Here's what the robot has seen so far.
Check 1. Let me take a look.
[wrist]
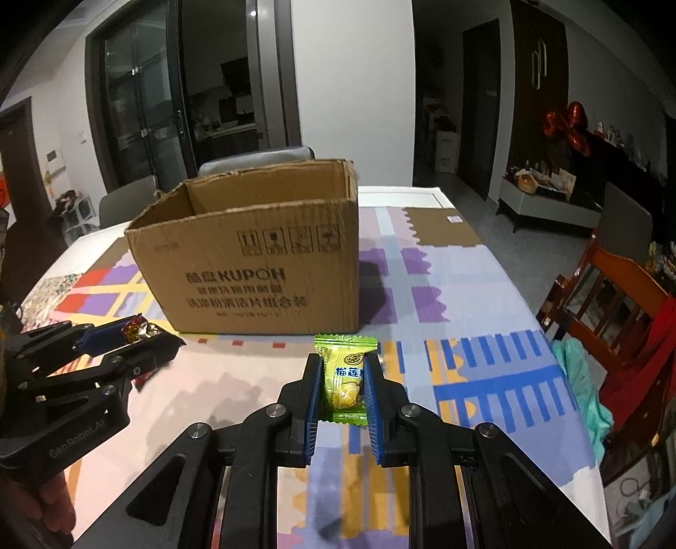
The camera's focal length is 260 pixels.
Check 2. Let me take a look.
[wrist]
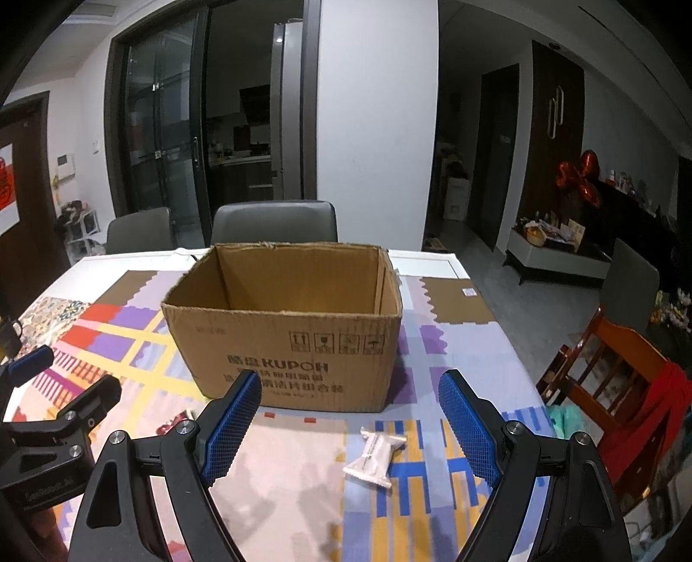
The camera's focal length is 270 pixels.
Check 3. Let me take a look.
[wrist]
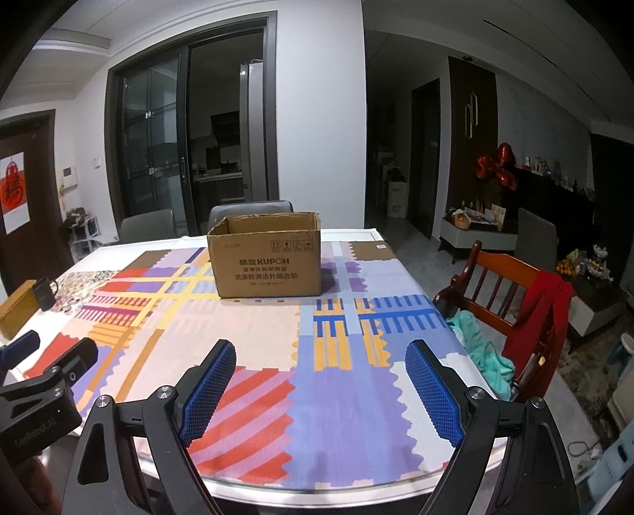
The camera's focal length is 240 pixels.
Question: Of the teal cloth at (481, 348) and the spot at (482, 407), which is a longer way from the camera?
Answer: The teal cloth at (481, 348)

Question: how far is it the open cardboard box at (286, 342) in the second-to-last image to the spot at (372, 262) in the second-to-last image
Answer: 166 millimeters

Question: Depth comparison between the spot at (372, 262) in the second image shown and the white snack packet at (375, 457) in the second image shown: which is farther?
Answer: The spot at (372, 262) in the second image shown

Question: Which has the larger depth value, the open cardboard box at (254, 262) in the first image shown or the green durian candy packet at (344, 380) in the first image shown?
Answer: The open cardboard box

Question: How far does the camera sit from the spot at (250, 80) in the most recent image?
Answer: 1350 millimeters

